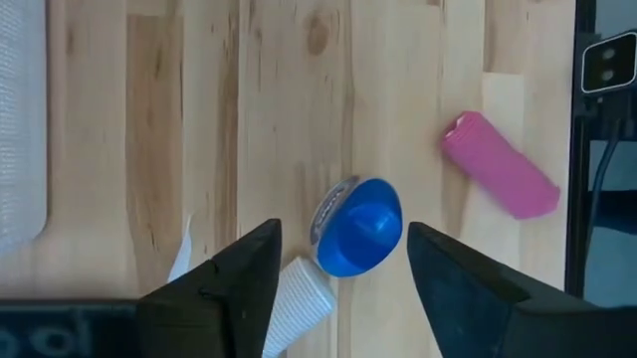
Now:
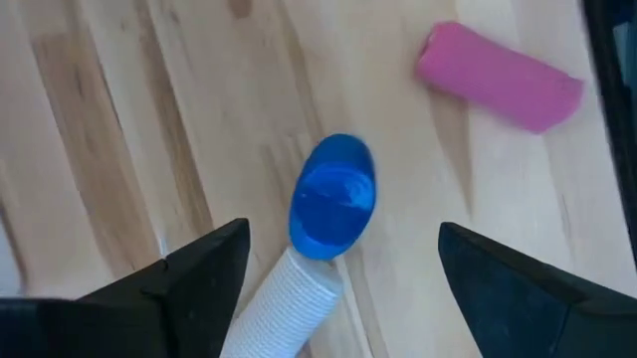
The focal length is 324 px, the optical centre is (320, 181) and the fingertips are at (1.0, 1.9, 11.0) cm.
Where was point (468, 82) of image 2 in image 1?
[476, 163]
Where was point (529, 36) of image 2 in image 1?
[530, 144]
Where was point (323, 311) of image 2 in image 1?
[317, 319]
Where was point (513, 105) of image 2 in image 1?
[507, 194]
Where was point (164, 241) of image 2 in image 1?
[189, 222]
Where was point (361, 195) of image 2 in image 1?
[389, 234]
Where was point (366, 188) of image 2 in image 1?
[394, 230]
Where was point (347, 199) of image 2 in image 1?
[377, 235]
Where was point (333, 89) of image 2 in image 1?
[371, 135]
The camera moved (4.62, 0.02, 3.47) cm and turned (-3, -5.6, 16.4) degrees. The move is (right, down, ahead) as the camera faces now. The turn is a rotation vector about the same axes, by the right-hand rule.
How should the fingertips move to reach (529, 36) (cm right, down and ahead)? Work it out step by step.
Same point in image 1: (530, 144)
Lens distortion: small
Without the rotation = (530, 144) rotated by (3, 5.6, -16.4) degrees = (557, 56)
Shift in x = 557 - 529 = 28 px
Pixels from centre = 557 - 320 = 237 px
Depth = (focal length · move right - pixels from centre · move ahead) / shift = (324 · 4.62 - 237 · 3.47) / 28 = (1496.88 - 822.39) / 28 = 674.49 / 28 = 24.1 cm
Right of the camera ≈ 15.7 cm
Down from the camera ≈ -11.0 cm
Offset = (right, down, depth) - fingertips = (15.7, -11.0, 24.1) - (1.0, 1.9, 11.0) = (14.7, -12.9, 13.1) cm
Would the fingertips close on that exact spot? no
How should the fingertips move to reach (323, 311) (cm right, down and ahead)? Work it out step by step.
Same point in image 1: (317, 319)
Lens distortion: small
Without the rotation = (317, 319) rotated by (3, 5.6, -16.4) degrees = (384, 292)
Shift in x = 384 - 323 = 61 px
Pixels from centre = 384 - 320 = 64 px
Depth = (focal length · move right - pixels from centre · move ahead) / shift = (324 · 4.62 - 64 · 3.47) / 61 = (1496.88 - 222.08) / 61 = 1274.8 / 61 = 20.9 cm
Right of the camera = (x - centre x) · depth / focal length = (323 - 320) · 20.9 / 324 = 0.2 cm
Down from the camera = (y - centre y) · depth / focal length = (311 - 181) · 20.9 / 324 = 8.4 cm
Offset = (right, down, depth) - fingertips = (0.2, 8.4, 20.9) - (1.0, 1.9, 11.0) = (-0.8, 6.5, 9.9) cm
Would the fingertips close on that exact spot? no
